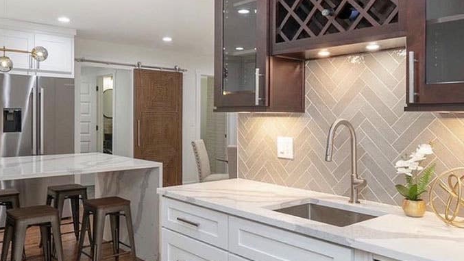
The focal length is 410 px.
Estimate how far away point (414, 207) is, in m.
1.740
